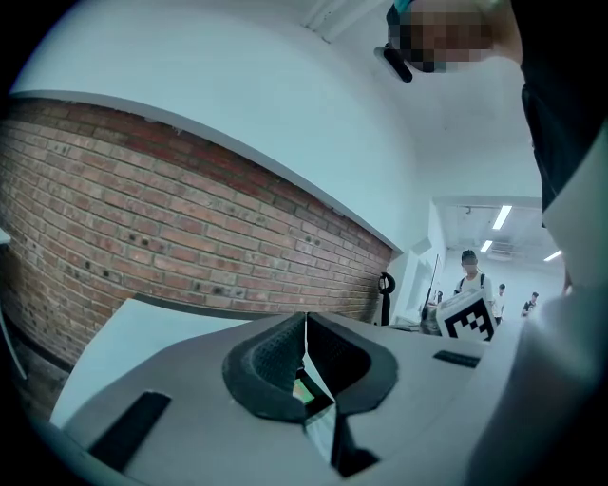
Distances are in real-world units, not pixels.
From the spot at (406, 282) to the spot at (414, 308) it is 1.069 m.
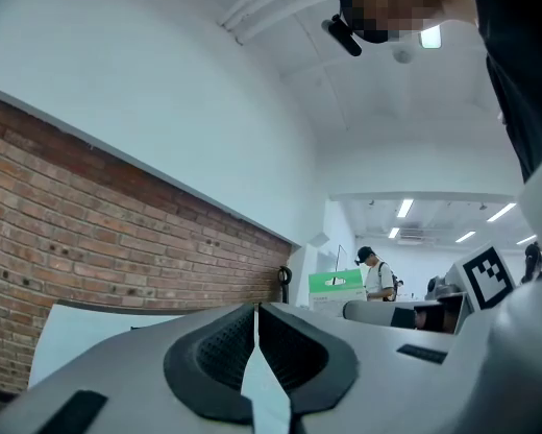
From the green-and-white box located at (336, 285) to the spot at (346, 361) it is 0.152 m.
